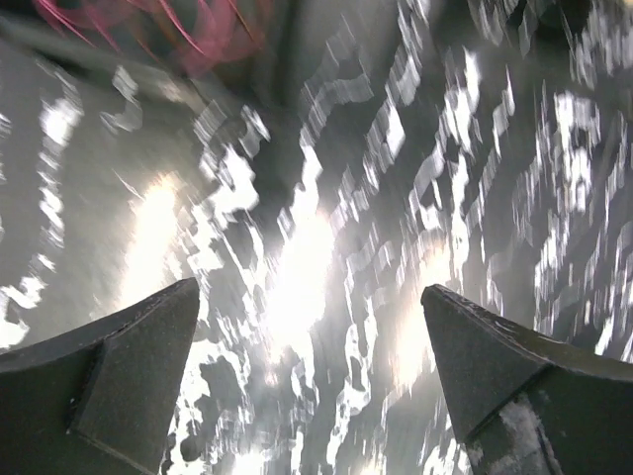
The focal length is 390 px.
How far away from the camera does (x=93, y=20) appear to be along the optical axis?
25.1cm

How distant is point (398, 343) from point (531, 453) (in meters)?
0.274

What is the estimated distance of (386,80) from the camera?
0.299m

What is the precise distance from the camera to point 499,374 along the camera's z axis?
0.091 metres

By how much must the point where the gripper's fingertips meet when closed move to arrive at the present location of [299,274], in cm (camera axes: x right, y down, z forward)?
(-1.3, 0.8, 16.7)

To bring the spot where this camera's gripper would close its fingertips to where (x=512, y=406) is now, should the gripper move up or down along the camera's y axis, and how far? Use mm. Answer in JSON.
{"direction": "down", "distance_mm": 17}

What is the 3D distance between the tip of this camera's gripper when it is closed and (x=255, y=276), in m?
0.167

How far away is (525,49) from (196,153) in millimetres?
281

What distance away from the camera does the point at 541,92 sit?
0.327m

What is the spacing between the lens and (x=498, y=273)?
1.159 ft

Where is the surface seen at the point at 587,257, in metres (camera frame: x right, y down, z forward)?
(0.262, 0.016, 0.370)

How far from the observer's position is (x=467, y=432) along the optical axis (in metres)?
0.108

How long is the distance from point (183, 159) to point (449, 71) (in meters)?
0.220

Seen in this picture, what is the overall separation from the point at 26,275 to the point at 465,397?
303mm

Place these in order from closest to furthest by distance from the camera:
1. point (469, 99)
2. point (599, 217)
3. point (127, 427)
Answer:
point (127, 427), point (469, 99), point (599, 217)

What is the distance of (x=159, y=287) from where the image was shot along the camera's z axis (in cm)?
29.6

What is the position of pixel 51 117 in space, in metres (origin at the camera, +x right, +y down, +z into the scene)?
(-0.181, -0.084, 0.259)

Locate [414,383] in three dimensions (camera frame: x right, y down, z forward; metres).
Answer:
(0.091, 0.133, 0.359)

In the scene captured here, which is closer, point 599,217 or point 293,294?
point 293,294

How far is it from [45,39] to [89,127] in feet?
0.190

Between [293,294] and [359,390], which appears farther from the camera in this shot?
[359,390]

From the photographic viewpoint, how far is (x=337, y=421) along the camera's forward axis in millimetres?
350

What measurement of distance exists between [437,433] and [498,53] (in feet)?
1.148

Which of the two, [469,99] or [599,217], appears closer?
[469,99]

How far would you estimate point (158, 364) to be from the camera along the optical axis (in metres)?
0.108

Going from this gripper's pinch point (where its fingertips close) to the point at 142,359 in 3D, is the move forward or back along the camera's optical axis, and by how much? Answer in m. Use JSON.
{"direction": "back", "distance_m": 0.052}

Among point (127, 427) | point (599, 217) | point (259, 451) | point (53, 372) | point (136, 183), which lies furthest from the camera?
point (599, 217)
